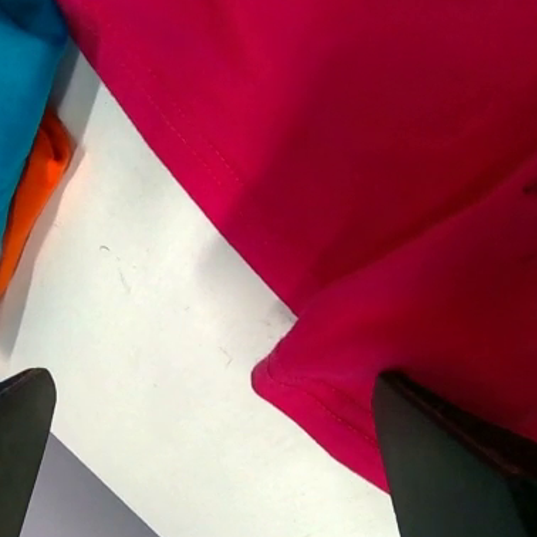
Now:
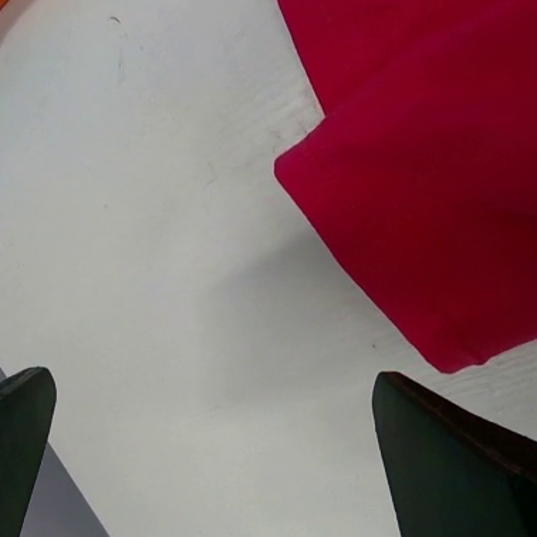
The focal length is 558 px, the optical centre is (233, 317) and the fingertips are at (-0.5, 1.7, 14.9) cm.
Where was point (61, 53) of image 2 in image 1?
[77, 275]
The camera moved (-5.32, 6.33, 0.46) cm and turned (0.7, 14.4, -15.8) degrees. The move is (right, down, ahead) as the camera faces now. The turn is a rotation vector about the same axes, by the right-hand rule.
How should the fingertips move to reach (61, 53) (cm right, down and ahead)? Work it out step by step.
Match in image 1: (77, 275)
Lens distortion: small
Corrected for the turn = (77, 275) rotated by (-0.7, -14.4, 15.8) degrees = (-68, 212)
Parallax in y = 212 - 53 = 159 px
Pixels from centre = 212 - 317 = -105 px
Depth = (focal length · move down - pixels from centre · move ahead) / parallax = (558 · 6.33 - (-105) · 0.46) / 159 = (3532.14 - (-48.3)) / 159 = 3580.44 / 159 = 22.5 cm
Right of the camera ≈ -7.0 cm
Down from the camera ≈ -10.8 cm
From the fingertips = (right, down, depth) - fingertips = (-7.0, -10.8, 22.5) - (-0.5, 1.7, 14.9) = (-6.5, -12.5, 7.6) cm
Between the fingers? no
